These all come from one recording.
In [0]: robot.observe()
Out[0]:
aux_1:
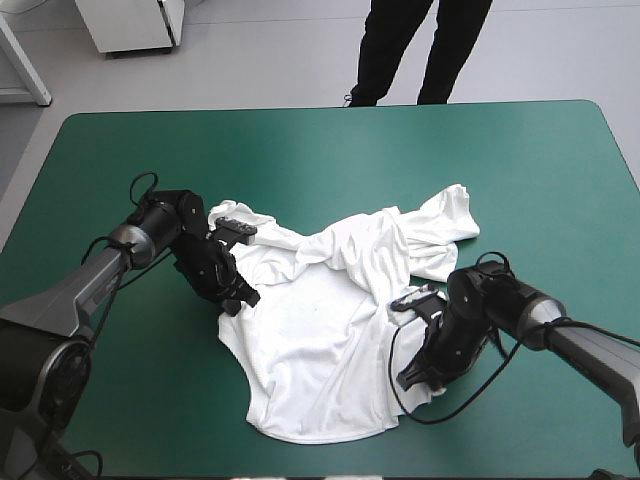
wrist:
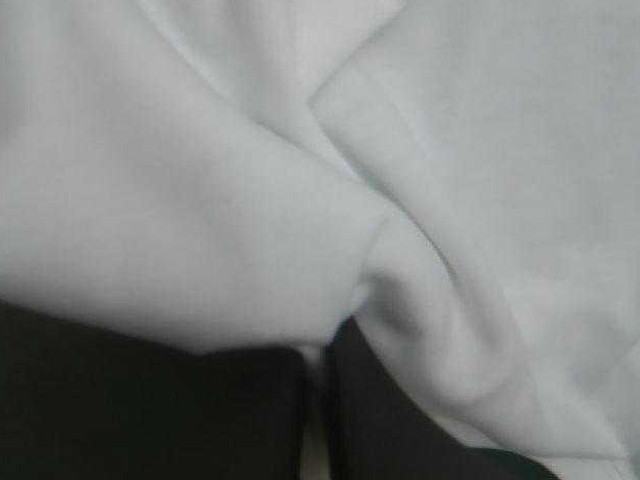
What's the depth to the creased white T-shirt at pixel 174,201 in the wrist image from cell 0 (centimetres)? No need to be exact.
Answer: 10 centimeters.
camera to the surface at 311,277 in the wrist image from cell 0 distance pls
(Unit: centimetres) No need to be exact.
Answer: 10 centimeters.
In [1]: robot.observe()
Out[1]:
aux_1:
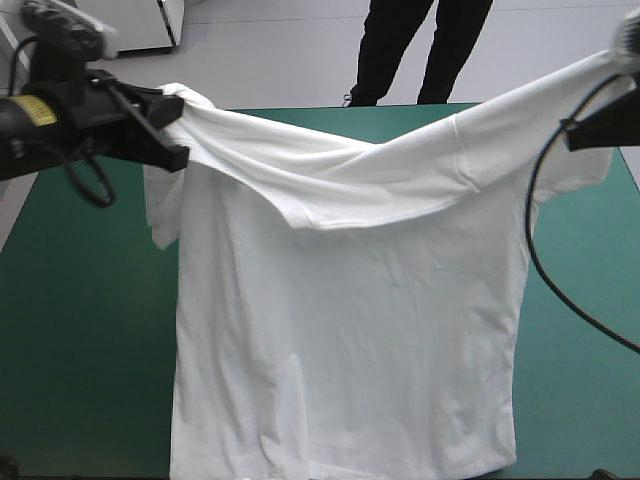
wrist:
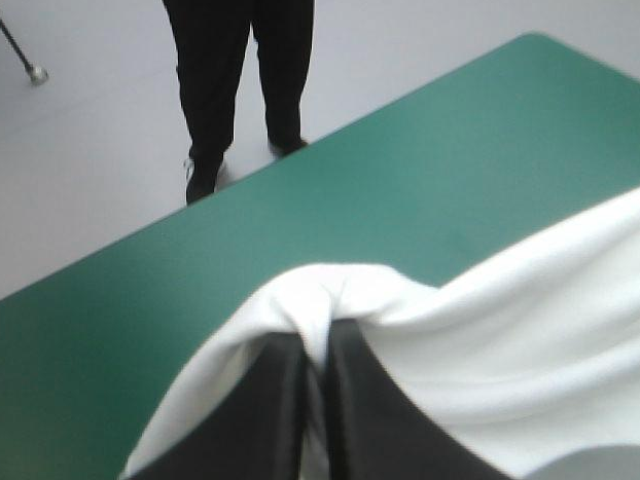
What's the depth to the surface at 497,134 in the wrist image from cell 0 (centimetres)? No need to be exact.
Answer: 13 centimeters.
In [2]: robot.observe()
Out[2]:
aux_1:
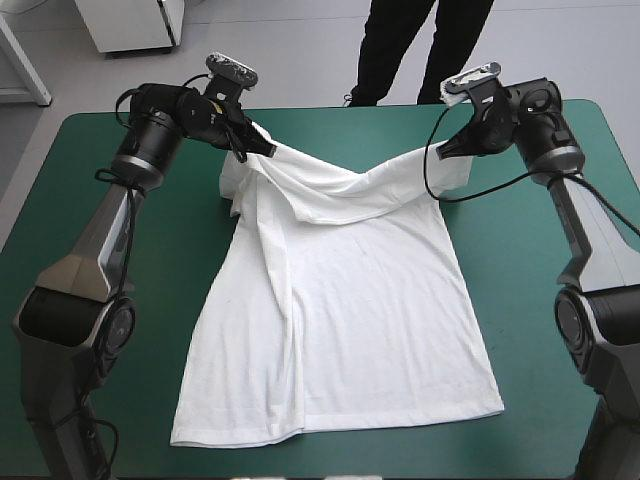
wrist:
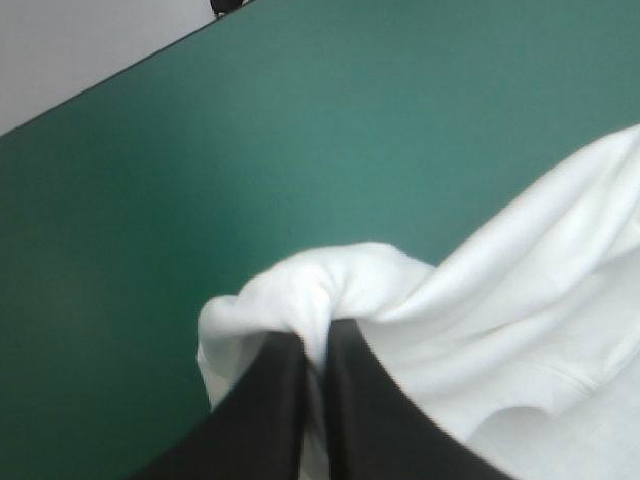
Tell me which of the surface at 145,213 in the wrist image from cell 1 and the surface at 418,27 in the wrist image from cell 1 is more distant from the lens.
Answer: The surface at 418,27 in the wrist image from cell 1.
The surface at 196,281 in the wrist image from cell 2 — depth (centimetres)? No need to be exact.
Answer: 33 centimeters.
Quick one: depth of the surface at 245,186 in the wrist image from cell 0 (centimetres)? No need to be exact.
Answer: 10 centimeters.
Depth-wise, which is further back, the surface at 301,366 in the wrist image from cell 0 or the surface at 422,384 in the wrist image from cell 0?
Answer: The surface at 422,384 in the wrist image from cell 0.
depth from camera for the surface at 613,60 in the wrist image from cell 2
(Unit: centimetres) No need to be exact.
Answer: 33 centimeters.
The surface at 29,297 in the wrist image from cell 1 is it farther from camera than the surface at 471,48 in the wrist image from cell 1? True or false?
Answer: False.
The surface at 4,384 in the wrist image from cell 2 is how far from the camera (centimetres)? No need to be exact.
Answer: 33 centimeters.
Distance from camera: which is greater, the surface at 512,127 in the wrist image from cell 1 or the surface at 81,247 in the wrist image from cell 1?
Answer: The surface at 81,247 in the wrist image from cell 1.
